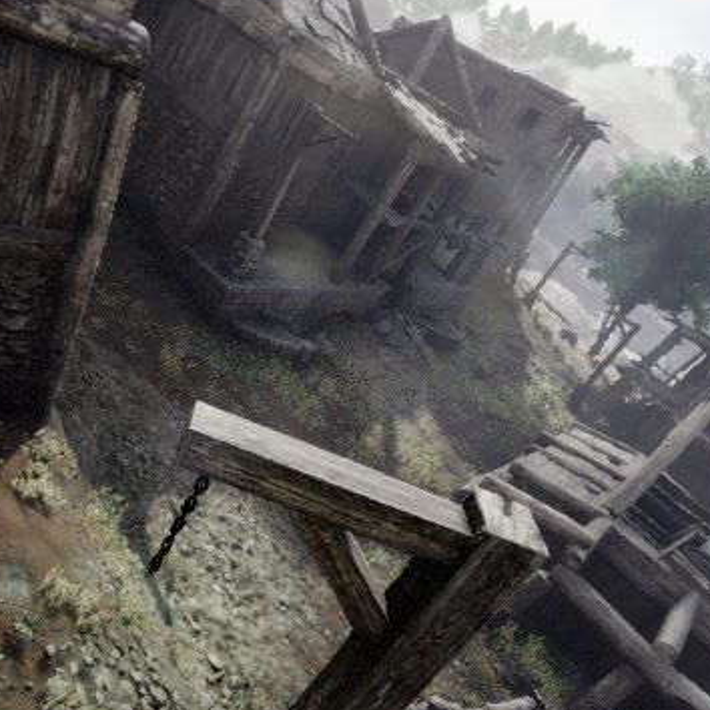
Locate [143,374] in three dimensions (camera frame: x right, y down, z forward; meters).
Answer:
(-4.64, 0.40, 13.40)

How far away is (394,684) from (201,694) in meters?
7.07

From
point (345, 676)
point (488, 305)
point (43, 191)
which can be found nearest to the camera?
point (345, 676)

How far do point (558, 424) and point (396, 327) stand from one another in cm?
824

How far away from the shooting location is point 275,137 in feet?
57.2

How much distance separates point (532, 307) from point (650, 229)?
8.22 metres

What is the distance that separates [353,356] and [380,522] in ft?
59.1

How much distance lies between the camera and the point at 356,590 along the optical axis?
111 inches

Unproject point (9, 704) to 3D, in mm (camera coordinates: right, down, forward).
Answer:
(-3115, 3140, 5426)

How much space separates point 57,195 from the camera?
707 cm

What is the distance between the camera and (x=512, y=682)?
1406 centimetres

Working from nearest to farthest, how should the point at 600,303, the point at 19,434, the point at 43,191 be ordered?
1. the point at 43,191
2. the point at 19,434
3. the point at 600,303

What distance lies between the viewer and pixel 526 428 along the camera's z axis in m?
26.7

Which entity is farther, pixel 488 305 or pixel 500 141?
pixel 488 305

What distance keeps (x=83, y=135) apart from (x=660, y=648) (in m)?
13.9

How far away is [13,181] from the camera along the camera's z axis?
6.54 meters

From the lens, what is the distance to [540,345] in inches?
1480

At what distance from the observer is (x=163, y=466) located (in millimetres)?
11988

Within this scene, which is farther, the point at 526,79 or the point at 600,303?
the point at 600,303

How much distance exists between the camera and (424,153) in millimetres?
19537

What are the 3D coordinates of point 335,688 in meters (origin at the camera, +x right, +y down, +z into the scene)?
(-0.12, 1.62, 3.18)

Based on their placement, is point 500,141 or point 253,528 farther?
point 500,141

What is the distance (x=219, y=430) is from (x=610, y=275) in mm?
42599
